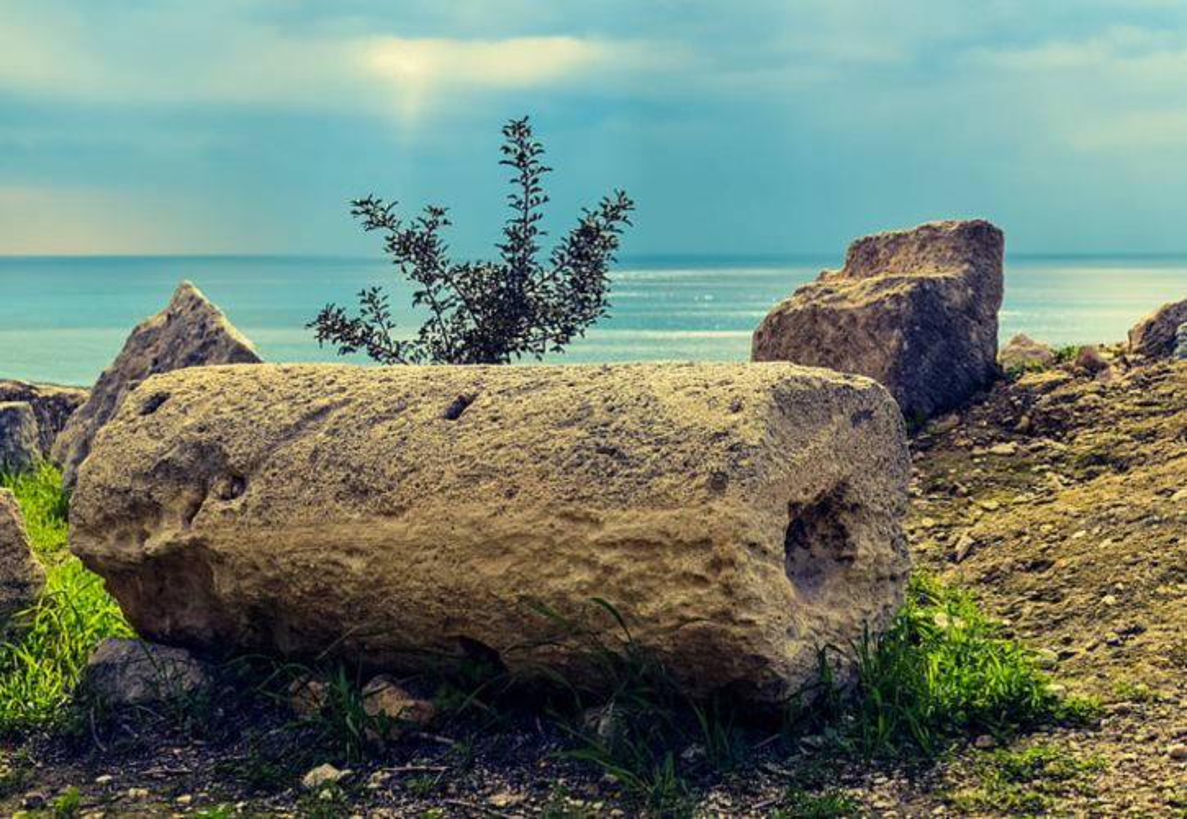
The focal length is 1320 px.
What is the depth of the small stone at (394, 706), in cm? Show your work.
Opposite edges: (360, 706), (436, 706)
Real size ≈ 28.5 cm
Size in the image = 436 - 360 = 76 px
Distance from the camera = focal length × real size / size in the image = 1320 × 28.5 / 76 = 495.0 cm
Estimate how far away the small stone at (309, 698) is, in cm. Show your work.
Opposite edges: (308, 675), (308, 717)
Real size ≈ 16.4 cm
Size in the image = 717 - 675 = 42 px
Distance from the camera = focal length × real size / size in the image = 1320 × 16.4 / 42 = 515.4 cm
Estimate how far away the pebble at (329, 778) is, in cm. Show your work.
Opposite edges: (301, 785), (350, 770)
Real size ≈ 18.2 cm
Size in the image = √((350 - 301)² + (785 - 770)²) = 51 px
Distance from the camera = focal length × real size / size in the image = 1320 × 18.2 / 51 = 471.1 cm
